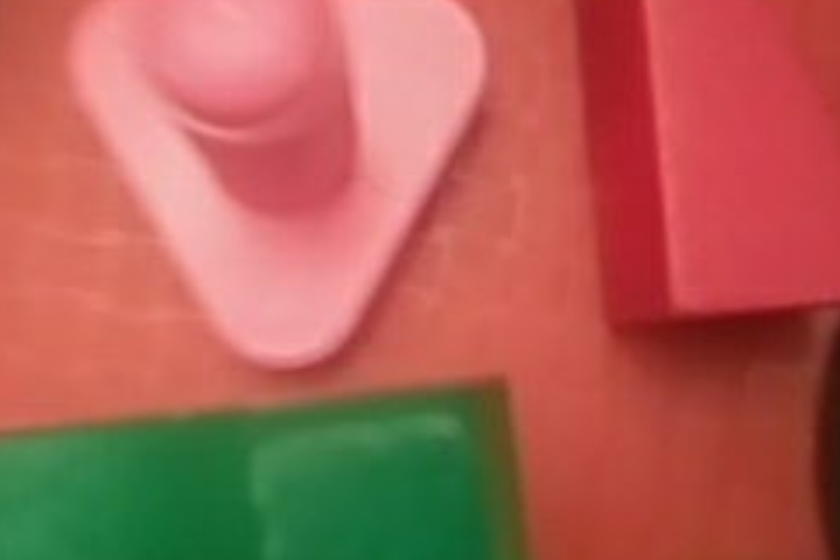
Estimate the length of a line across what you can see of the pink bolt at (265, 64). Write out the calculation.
Actual span ~ 1.5 cm
Endpoints: (152, 82), (342, 52)
Apparent span = sqrt((342 - 152)**2 + (82 - 52)**2) = 192 px
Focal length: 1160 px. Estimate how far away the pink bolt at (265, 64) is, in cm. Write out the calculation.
Distance from the camera = focal length * actual span / apparent span = 1160 * 1.5 / 192 = 9.1 cm
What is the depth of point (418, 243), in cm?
14.5
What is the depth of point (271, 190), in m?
0.120
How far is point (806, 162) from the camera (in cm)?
11.8
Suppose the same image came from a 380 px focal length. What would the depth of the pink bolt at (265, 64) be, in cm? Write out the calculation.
Distance from the camera = focal length * actual span / apparent span = 380 * 1.5 / 192 = 3.0 cm
